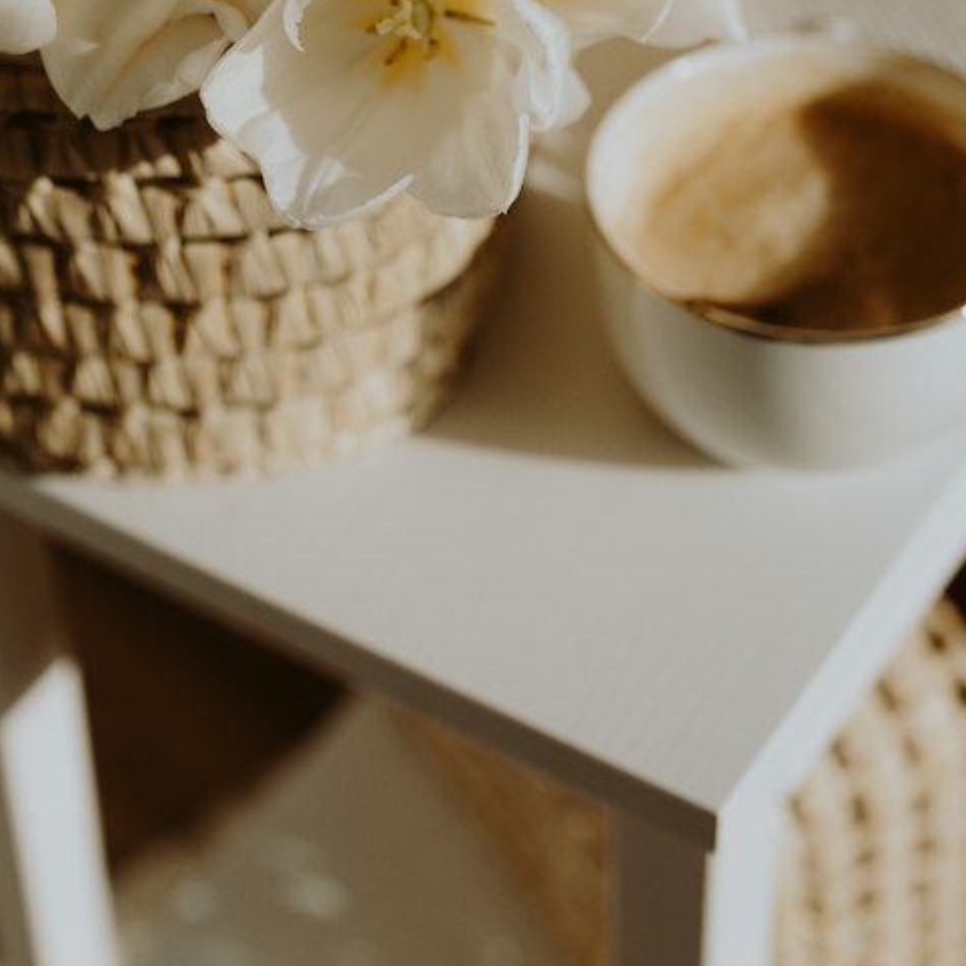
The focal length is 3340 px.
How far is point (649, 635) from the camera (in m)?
0.830
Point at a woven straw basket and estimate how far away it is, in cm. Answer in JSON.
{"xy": [170, 211], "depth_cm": 78.6}
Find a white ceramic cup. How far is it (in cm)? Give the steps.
Position in the image: (787, 362)
Endpoints: (641, 83), (944, 429)
Span in the image = √((944 − 641)² + (429 − 83)²) = 460 px
Physical span ≈ 11.6 cm
Distance from the camera = focal length × physical span / span in the image = 3340 × 11.6 / 460 = 84.2 cm
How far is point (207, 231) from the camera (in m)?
0.791
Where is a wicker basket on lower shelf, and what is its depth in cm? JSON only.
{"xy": [835, 874], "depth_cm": 102.9}
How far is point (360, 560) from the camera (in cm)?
85.3
